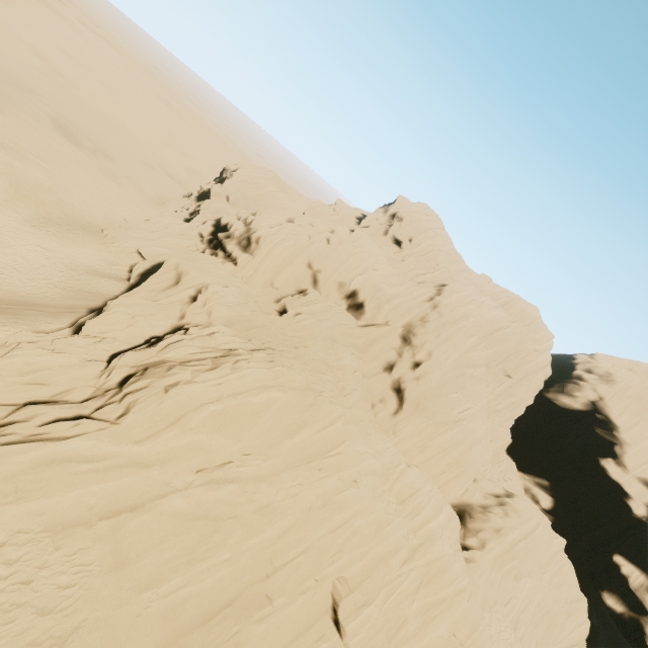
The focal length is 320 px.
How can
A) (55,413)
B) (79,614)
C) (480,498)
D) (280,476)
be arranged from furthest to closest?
1. (480,498)
2. (280,476)
3. (55,413)
4. (79,614)

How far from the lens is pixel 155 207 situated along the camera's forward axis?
52.8 meters

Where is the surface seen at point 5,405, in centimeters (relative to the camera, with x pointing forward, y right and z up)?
(1288, -1266, -324)

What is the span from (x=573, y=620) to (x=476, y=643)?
48.0ft

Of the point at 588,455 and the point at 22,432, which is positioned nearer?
the point at 22,432

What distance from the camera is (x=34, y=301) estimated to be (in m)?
24.3

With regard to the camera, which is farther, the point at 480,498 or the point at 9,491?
the point at 480,498

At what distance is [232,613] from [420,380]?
20.1 meters

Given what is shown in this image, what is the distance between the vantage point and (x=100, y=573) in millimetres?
10016

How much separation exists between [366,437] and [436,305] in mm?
14913

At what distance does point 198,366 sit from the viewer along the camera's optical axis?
15.0 m

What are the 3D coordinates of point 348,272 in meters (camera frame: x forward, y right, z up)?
(30.02, 2.30, 4.74)

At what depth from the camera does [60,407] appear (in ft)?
42.0

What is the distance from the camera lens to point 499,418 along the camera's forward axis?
36.2 meters

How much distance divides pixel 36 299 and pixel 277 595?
26.3 m

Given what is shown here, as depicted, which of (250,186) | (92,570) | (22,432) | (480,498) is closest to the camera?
(92,570)

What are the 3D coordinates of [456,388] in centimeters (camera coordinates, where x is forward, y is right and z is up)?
(2897, 1181, -575)

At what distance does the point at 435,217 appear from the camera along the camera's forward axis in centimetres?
4362

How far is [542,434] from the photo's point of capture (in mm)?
38125

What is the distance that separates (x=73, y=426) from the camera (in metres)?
11.7

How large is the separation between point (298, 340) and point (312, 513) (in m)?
11.7

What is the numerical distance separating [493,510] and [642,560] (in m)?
15.5

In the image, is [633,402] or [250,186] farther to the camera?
[250,186]
